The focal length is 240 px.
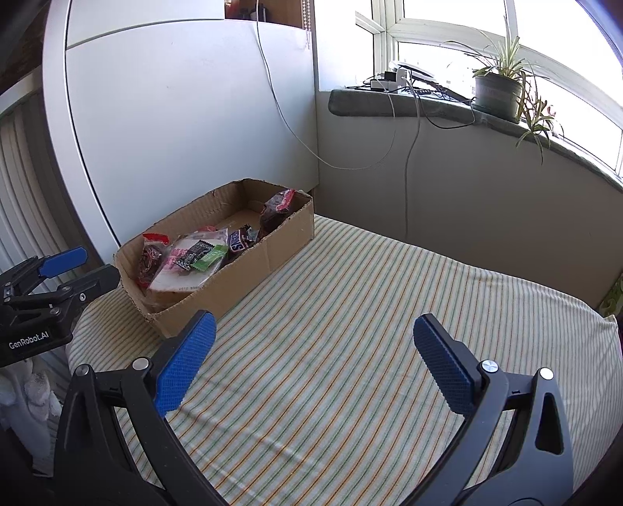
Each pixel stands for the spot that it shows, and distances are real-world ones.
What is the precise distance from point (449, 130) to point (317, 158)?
0.413m

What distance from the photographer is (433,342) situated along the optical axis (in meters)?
0.083

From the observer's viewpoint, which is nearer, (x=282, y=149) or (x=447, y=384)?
(x=447, y=384)

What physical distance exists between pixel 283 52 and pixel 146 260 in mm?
542

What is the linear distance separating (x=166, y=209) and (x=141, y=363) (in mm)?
382

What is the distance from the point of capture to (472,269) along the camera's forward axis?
0.278m

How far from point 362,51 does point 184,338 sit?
1.236 m

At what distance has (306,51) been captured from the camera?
50.2 centimetres

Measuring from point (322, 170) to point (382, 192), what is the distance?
0.677ft

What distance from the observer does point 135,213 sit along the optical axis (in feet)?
1.033

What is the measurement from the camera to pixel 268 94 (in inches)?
18.54

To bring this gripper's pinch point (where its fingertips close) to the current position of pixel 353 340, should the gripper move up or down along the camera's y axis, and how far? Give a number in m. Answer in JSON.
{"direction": "down", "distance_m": 0.058}

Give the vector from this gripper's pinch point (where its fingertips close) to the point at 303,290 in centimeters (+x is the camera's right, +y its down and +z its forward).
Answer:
(-1.2, 1.5, 14.8)

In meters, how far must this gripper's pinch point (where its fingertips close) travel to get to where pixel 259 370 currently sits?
0.117

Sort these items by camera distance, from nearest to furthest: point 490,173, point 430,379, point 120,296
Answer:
point 430,379
point 120,296
point 490,173

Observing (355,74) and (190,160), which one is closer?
(190,160)

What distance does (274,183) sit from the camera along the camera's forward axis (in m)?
0.603

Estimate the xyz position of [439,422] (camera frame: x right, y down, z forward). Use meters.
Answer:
(0.110, 0.154, 0.145)

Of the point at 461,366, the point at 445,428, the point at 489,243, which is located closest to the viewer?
the point at 461,366

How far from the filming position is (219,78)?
0.351 m

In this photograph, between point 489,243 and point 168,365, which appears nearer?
point 168,365

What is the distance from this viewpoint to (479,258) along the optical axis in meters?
0.574

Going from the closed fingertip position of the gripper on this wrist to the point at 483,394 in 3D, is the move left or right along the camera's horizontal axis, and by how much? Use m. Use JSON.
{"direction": "right", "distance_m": 0.051}

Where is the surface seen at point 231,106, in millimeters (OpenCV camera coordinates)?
(-163, -279, 402)

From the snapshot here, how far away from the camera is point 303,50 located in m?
0.491

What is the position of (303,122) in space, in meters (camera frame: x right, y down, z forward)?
(-0.026, -0.347, 0.612)

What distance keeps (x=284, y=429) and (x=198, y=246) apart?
0.223 meters
